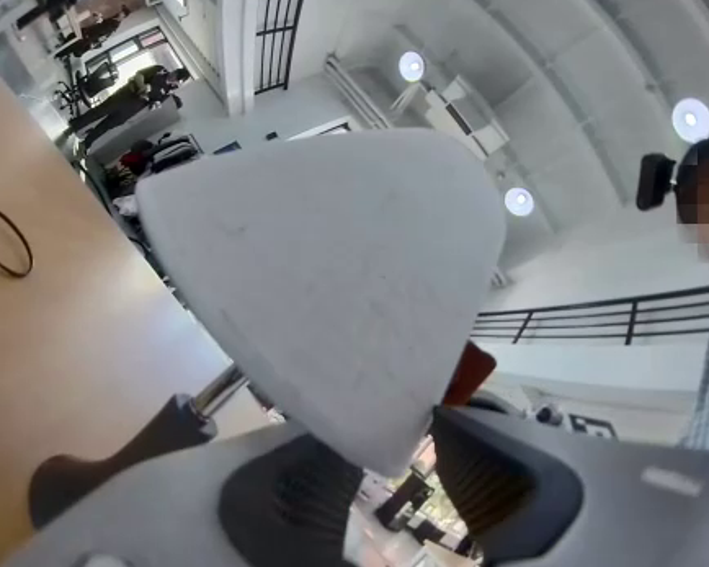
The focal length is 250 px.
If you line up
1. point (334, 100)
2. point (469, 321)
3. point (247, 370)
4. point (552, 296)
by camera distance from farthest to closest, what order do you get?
point (334, 100), point (552, 296), point (469, 321), point (247, 370)

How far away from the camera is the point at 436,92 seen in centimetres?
335.5

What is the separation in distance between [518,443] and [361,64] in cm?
599.2

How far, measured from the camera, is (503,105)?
3.013 meters

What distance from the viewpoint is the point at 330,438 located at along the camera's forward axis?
0.267 feet

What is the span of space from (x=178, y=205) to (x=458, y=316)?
0.128 m

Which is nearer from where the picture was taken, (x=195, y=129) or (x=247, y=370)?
(x=247, y=370)

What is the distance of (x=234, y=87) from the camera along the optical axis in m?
3.164

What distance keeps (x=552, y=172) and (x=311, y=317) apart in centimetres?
475.2

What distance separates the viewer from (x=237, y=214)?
9.1 centimetres

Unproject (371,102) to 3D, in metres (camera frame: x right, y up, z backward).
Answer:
(0.227, 3.347, -3.957)

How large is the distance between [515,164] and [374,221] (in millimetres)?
4860

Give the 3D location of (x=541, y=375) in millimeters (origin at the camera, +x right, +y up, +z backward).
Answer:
(1869, -938, -1969)

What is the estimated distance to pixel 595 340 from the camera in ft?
6.214

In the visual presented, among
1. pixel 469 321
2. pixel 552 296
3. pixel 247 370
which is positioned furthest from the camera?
pixel 552 296

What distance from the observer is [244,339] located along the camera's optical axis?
0.079 m

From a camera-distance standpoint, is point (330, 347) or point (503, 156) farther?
point (503, 156)

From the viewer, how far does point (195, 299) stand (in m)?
0.076

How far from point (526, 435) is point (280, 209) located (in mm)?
126

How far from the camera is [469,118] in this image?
3180mm

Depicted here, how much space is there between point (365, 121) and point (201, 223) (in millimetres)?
5410

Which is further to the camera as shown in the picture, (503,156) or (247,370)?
(503,156)

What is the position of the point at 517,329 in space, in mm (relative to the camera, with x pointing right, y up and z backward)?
(2314, -660, -3027)
